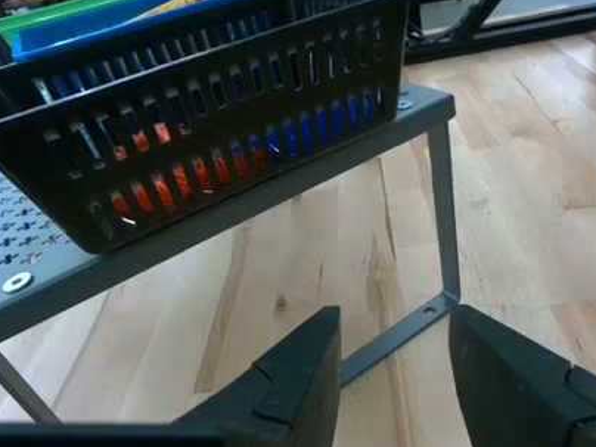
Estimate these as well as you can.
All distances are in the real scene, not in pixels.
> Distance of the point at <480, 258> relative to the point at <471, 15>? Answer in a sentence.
A straight line from the point at <471, 15> to the point at <480, 258> would be 492mm long.
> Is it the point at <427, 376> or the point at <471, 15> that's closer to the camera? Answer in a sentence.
Of the two, the point at <427, 376> and the point at <471, 15>, the one nearest the camera is the point at <427, 376>.
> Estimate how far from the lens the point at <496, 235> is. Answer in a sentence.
From the viewpoint of this photo, the point at <496, 235> is 327mm away.
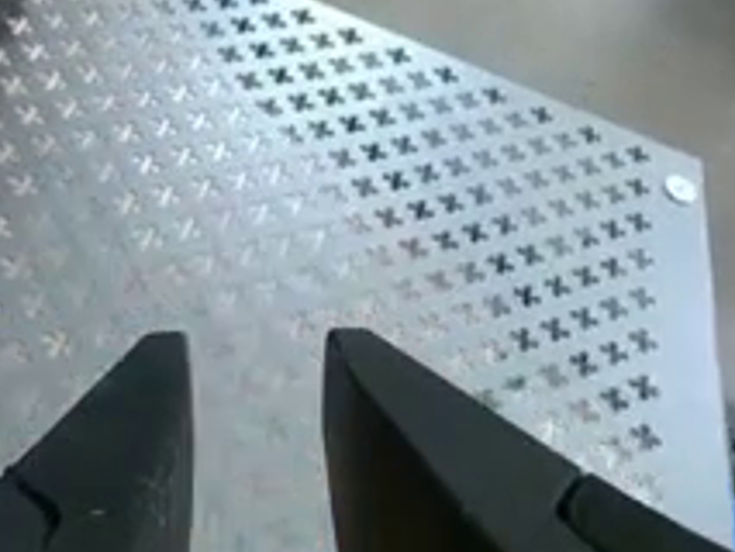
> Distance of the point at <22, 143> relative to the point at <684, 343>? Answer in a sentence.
A straight line from the point at <684, 343> to the point at <22, 143> would be 181mm long.
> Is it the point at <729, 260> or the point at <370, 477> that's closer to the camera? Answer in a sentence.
Of the two, the point at <729, 260> and the point at <370, 477>, the one nearest the camera is the point at <370, 477>.
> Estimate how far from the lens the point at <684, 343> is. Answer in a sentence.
From the viewpoint of this photo, the point at <684, 343> is 317mm away.
